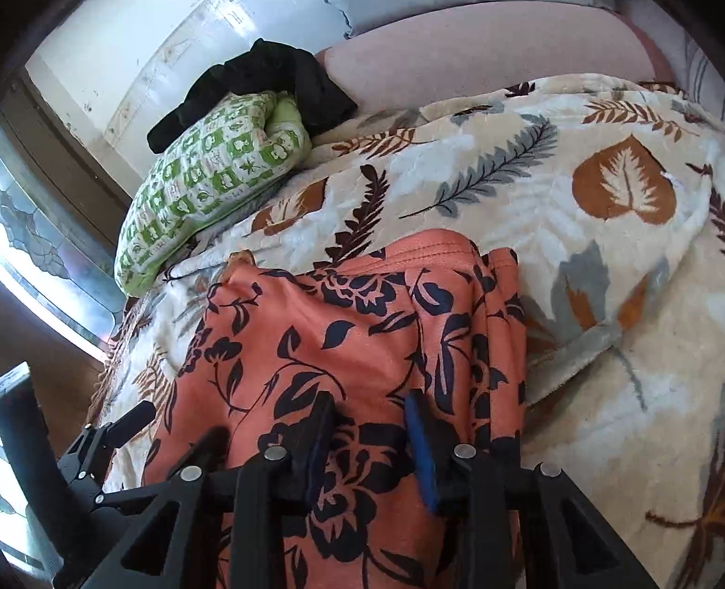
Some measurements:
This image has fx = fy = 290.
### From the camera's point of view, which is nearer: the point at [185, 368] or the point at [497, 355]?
the point at [497, 355]

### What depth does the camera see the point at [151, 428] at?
23.4 centimetres

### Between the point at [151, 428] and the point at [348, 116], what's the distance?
52.6 centimetres

